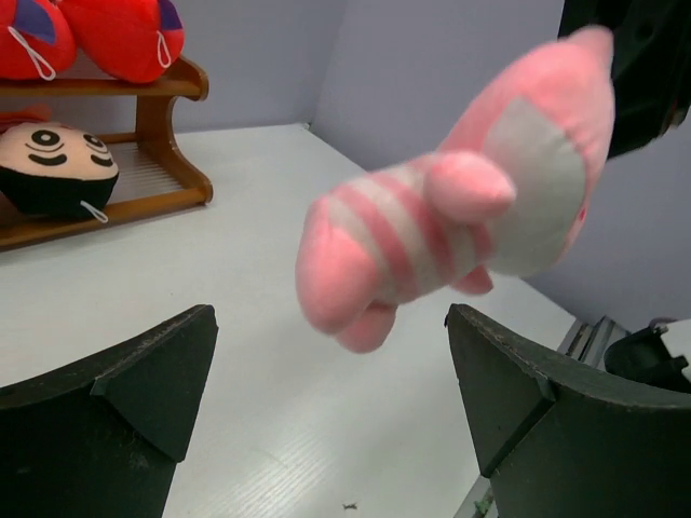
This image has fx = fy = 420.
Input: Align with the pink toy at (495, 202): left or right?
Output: right
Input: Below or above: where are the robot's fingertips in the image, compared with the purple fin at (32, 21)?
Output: below
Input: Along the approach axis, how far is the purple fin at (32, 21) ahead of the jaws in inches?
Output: about 11.4 in
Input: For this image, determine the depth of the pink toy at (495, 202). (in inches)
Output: about 5.8 in
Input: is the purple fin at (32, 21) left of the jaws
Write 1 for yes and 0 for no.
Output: 1
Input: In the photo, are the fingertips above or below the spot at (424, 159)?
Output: below
